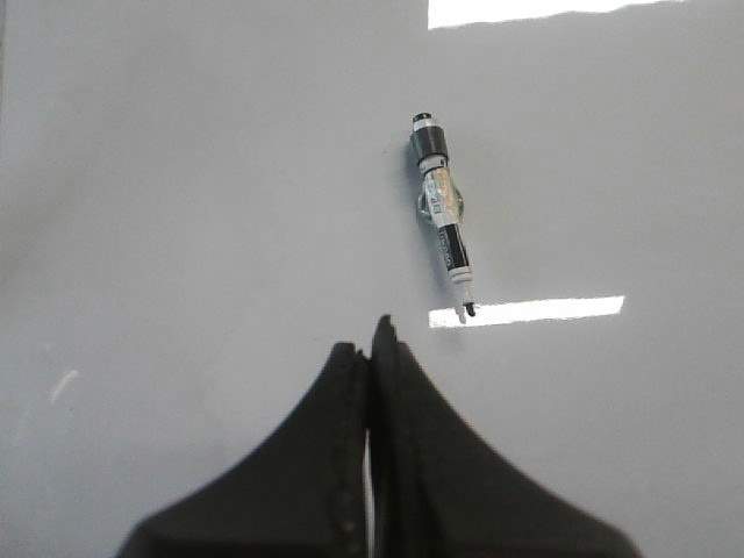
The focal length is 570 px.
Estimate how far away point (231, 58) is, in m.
0.422
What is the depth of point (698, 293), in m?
0.367
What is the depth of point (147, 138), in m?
0.412
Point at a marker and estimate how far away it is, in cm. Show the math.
Pixel: (440, 200)
Edge pixels: (428, 113), (451, 281)
Size in pixels = sqrt((451 - 428)^2 + (281 - 113)^2) = 170 px
Physical size: about 11.2 cm
Distance from the camera = focal length * physical size / size in pixels = 570 * 11.2 / 170 = 37.6 cm
